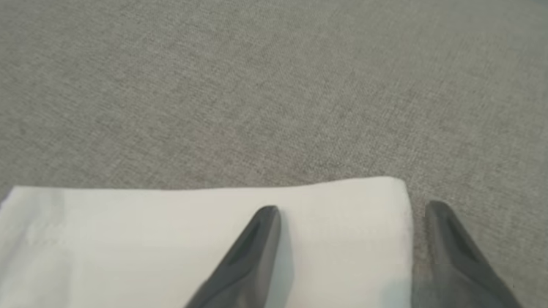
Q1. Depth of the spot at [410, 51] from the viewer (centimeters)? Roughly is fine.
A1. Around 14 cm.

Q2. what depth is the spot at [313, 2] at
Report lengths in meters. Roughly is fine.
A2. Around 0.17 m.

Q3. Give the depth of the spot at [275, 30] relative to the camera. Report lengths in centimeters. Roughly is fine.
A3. Around 17 cm.

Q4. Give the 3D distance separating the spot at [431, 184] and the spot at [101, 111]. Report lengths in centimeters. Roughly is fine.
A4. Around 13 cm.

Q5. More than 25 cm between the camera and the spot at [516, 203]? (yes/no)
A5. No.

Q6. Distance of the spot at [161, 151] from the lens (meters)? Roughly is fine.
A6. Around 0.15 m.

